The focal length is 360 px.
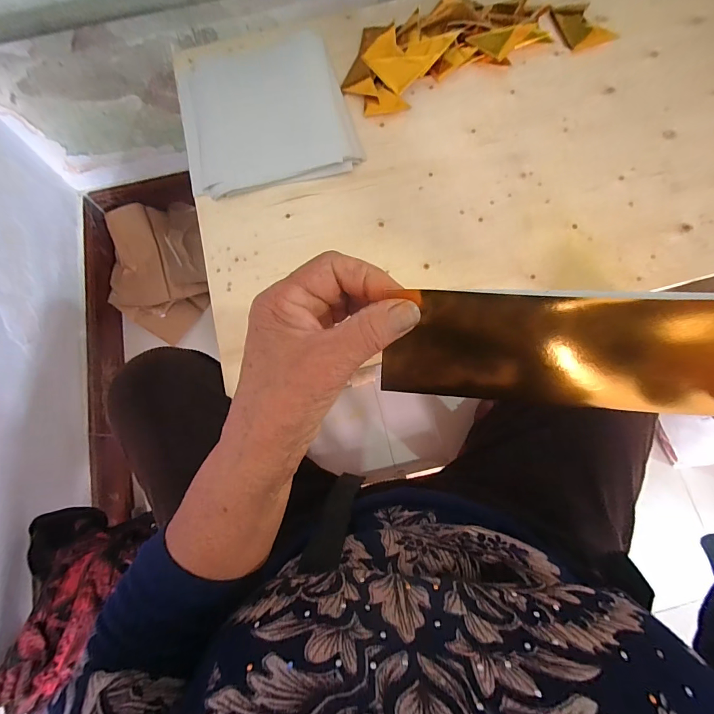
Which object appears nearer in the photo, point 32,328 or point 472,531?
point 472,531

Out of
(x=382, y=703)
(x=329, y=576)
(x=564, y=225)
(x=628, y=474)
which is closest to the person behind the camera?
(x=382, y=703)

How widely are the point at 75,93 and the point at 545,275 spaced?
0.95 m

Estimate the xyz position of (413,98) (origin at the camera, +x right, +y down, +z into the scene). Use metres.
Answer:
(0.091, -0.413, 0.583)

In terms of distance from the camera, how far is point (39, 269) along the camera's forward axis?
743 mm

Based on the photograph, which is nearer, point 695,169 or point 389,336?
point 389,336

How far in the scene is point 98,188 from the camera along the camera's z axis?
0.93 m

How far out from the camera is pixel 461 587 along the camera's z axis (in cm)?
21.4

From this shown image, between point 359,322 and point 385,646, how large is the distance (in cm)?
16.4

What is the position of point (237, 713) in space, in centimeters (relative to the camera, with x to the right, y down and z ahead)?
(-5.3, 15.8, 16.2)

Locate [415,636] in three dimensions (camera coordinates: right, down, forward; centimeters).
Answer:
(3.0, 14.6, 19.0)

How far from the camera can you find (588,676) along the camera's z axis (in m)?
0.17

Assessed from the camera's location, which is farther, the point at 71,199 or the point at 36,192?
the point at 71,199

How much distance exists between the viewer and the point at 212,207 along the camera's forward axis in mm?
547

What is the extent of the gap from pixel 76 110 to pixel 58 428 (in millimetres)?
649

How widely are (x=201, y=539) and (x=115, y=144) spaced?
980 millimetres

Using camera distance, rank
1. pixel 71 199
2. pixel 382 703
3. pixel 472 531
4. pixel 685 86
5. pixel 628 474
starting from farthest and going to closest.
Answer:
pixel 71 199 → pixel 685 86 → pixel 628 474 → pixel 472 531 → pixel 382 703

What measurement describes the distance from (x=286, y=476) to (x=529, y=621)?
0.15 m

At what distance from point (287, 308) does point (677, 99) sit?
763mm

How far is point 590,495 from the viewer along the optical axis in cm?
38.7

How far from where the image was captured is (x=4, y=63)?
2.170 feet

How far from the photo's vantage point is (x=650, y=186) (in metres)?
0.53

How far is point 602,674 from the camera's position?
0.17m
